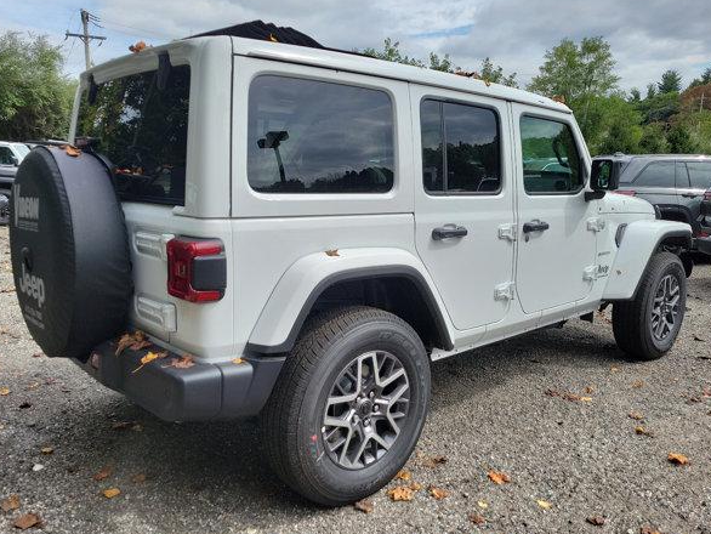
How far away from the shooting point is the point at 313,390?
2559 millimetres

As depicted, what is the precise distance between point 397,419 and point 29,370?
9.89 ft

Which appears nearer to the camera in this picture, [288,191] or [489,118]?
[288,191]

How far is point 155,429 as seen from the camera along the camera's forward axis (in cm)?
355

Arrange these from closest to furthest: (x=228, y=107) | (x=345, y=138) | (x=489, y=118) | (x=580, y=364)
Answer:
(x=228, y=107)
(x=345, y=138)
(x=489, y=118)
(x=580, y=364)

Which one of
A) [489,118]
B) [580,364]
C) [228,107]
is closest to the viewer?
[228,107]

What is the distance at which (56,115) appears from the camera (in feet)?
99.5

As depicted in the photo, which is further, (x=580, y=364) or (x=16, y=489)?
(x=580, y=364)

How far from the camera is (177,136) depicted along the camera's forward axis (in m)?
2.55

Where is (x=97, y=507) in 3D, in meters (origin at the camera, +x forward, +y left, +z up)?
(2.75, 1.19, -1.11)

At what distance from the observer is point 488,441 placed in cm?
348

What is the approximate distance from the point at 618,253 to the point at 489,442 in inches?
79.3

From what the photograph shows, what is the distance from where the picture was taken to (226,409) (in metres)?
2.41

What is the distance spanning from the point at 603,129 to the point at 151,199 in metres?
48.0

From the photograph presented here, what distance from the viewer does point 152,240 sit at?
100.0 inches

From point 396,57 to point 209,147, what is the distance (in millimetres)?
22673

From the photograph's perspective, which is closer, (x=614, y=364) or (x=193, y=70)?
(x=193, y=70)

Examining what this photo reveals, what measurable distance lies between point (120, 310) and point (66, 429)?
1.35 metres

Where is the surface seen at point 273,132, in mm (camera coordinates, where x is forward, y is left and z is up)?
(2535, 351, 575)

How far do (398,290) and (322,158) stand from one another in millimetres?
867

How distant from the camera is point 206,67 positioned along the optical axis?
2.35m

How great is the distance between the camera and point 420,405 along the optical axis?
9.95 ft

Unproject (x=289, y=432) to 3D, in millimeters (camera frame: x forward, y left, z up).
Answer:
(2526, 281, -704)
